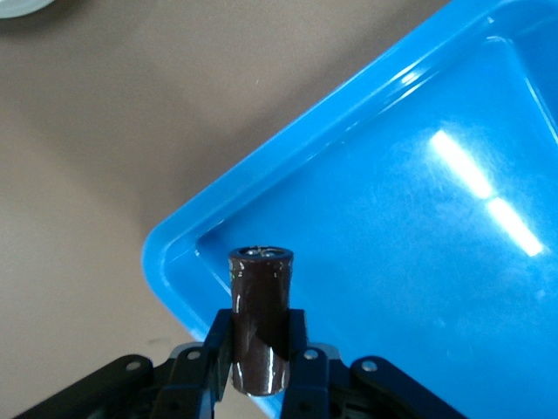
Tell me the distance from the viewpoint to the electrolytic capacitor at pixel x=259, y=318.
The z-distance from the camera to the electrolytic capacitor at pixel x=259, y=318 is 13.9 cm.
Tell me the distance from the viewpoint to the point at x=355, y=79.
The z-distance from the camera to the point at x=355, y=79 is 15.1 cm.
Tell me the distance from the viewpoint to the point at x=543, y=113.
The z-distance from the camera to the point at x=543, y=113 is 17.5 cm.
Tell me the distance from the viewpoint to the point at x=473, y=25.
The z-distance from the camera to the point at x=473, y=25 is 14.1 cm.
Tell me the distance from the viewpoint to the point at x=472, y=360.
The z-distance from the camera to the point at x=472, y=360 is 23.5 cm.
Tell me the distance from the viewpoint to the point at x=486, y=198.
The z-distance from the camera to the point at x=486, y=198 is 19.3 cm.
